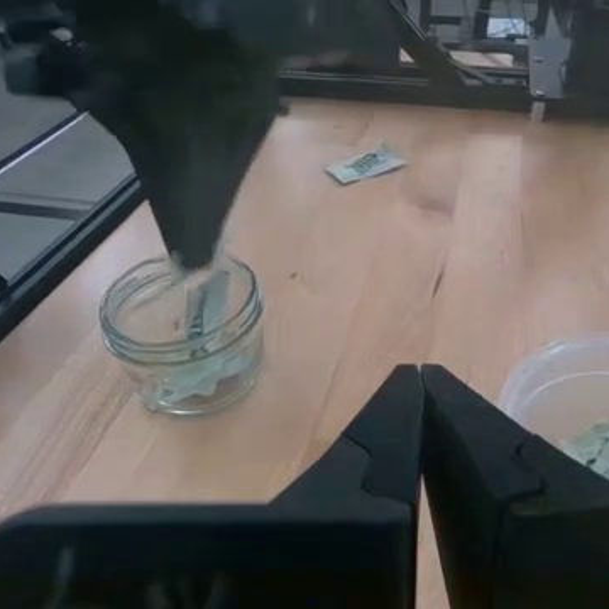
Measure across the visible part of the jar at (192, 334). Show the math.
Physical size: about 6.7 cm
Edge pixels: (103, 339), (262, 331)
Apparent size = sqrt((262 - 103)^2 + (339 - 331)^2) = 159 px
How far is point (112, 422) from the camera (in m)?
0.254
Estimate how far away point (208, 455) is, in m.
0.240
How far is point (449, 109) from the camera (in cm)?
54.5
